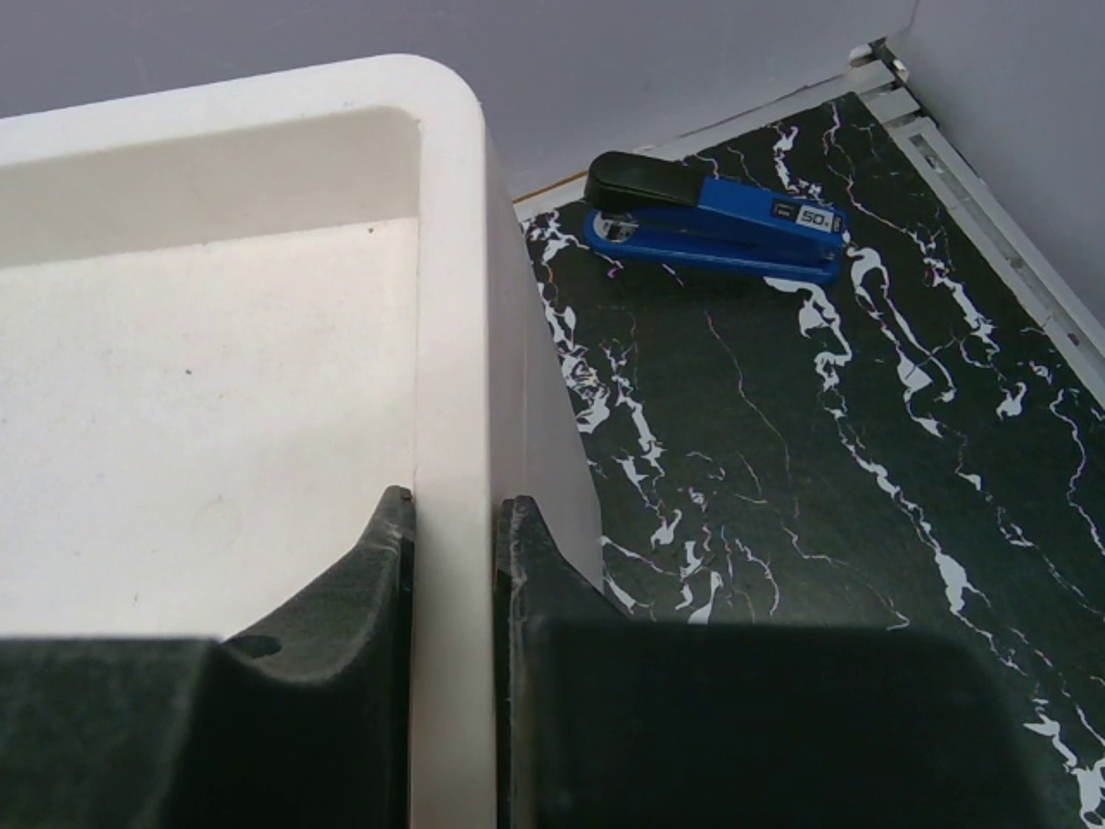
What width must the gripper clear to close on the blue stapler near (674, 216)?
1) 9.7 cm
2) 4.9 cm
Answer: 2
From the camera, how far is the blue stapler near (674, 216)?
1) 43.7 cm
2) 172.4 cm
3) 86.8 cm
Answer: 1
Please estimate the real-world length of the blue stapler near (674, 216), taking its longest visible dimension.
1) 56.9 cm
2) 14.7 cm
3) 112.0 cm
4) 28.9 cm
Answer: 2
